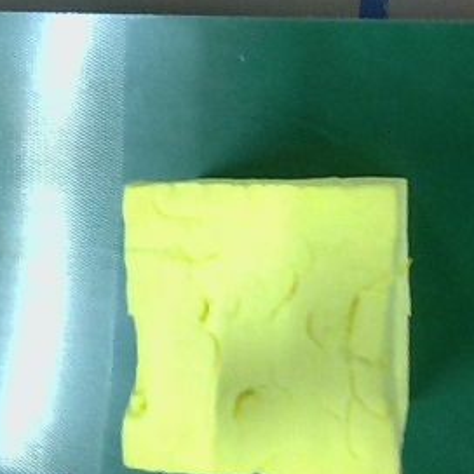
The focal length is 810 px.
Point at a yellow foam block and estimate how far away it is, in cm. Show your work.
Position in the image: (269, 286)
Endpoints: (137, 331), (407, 333)
Size in the image = sqrt((407 - 137)**2 + (333 - 331)**2) = 270 px
Physical size ~ 6.2 cm
Depth = focal length * physical size / size in the image = 810 * 6.2 / 270 = 18.6 cm
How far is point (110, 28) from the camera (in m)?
0.230
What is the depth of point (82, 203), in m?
0.236
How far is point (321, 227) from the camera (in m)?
0.177
